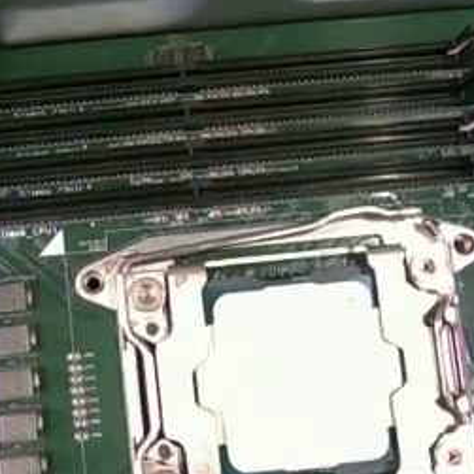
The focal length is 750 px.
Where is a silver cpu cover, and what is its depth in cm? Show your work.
Location: (293, 350)
Edges: (128, 399), (464, 352)
Size in pixels = √((464 - 128)² + (399 - 352)²) = 339 px
Real size ≈ 8.3 cm
Depth = focal length × real size / size in pixels = 750 × 8.3 / 339 = 18.4 cm
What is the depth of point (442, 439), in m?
0.178
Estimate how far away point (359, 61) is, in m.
0.191
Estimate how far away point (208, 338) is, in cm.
18.0
